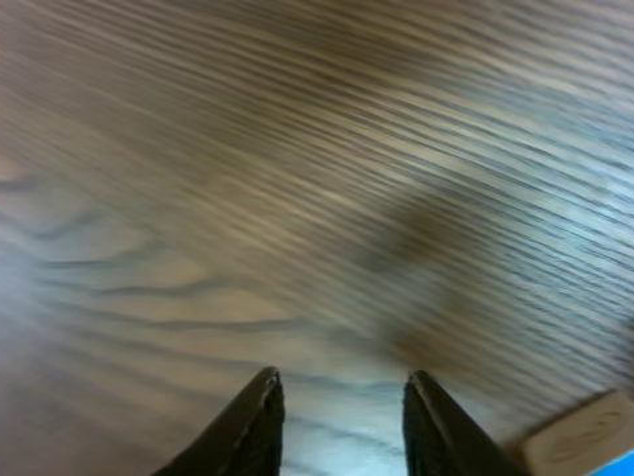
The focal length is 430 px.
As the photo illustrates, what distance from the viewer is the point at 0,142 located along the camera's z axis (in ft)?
0.62

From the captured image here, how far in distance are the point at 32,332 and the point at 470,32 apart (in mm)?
199

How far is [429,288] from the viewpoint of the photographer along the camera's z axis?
0.13 m

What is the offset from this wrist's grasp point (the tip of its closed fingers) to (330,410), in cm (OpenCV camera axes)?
(-0.1, 2.0, 4.1)

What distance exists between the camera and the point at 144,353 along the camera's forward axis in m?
0.16

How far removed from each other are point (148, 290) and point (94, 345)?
0.110 ft

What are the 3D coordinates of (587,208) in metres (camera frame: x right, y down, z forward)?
(0.074, -0.008, 0.113)

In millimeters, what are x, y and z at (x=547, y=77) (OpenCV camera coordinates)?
(65, -46, 117)

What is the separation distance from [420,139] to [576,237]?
0.05 m

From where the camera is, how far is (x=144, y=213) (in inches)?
6.42

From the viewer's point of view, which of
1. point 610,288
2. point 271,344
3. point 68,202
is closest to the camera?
point 610,288

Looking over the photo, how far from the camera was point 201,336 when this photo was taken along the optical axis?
6.03 inches

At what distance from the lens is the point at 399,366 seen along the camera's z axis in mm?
129

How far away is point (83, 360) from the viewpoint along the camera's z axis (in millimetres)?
171

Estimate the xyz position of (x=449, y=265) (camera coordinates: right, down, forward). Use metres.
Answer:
(0.039, 0.008, 0.125)

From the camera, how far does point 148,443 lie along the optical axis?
0.16 meters

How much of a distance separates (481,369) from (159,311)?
112 mm

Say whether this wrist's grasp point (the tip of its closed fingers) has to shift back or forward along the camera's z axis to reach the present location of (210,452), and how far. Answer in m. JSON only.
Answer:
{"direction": "back", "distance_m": 0.034}

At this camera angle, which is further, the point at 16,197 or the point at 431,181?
the point at 16,197

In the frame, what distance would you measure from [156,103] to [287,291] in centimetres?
8.7

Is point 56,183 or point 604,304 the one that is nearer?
point 604,304

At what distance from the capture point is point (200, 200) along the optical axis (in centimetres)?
15.5

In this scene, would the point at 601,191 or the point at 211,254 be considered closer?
the point at 601,191

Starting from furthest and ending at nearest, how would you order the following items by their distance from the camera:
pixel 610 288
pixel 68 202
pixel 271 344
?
1. pixel 68 202
2. pixel 271 344
3. pixel 610 288

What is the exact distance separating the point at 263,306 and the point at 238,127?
6.2cm

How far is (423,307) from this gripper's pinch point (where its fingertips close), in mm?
44

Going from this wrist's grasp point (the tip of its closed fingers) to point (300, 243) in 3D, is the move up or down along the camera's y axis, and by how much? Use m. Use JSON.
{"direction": "up", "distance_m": 0.033}
